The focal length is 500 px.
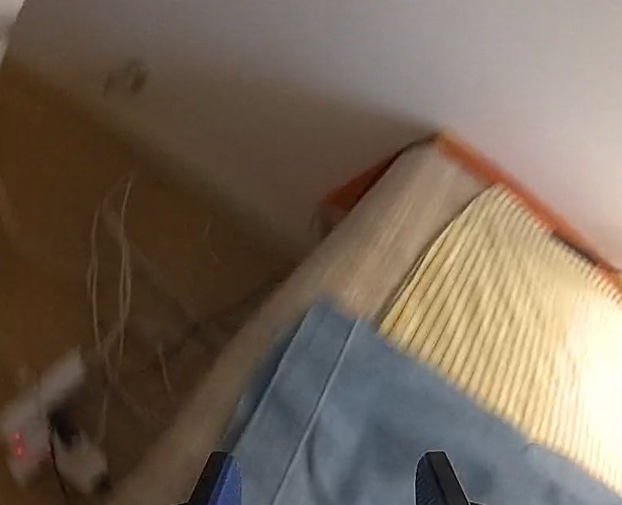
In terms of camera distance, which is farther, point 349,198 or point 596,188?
point 349,198

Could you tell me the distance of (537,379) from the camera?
1.263 feet

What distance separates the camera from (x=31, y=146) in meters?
0.767

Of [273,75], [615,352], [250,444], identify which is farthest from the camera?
[273,75]

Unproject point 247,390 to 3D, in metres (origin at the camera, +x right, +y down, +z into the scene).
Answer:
(-0.036, 0.076, 0.270)

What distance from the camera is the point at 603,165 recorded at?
51.6cm

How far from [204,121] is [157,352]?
0.347m

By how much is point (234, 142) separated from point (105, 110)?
27.3cm

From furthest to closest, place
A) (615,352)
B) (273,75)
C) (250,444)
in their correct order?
(273,75) → (615,352) → (250,444)

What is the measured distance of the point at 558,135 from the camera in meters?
0.525

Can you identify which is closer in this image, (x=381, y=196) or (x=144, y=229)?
(x=381, y=196)

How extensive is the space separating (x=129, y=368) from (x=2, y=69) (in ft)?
2.342

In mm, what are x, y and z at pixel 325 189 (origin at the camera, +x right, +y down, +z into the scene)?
(21, -90, 719)

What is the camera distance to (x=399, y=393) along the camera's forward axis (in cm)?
30.7

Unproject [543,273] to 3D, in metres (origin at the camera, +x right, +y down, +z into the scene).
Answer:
(0.245, 0.016, 0.494)

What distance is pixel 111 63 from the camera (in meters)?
0.744

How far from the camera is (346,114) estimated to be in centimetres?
63.6

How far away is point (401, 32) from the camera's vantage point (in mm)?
543

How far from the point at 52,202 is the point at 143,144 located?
0.607 ft

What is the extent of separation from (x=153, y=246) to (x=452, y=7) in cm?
53.3

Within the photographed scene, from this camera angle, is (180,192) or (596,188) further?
(180,192)

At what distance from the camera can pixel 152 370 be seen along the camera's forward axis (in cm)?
62.7

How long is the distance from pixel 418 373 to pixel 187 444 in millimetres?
161
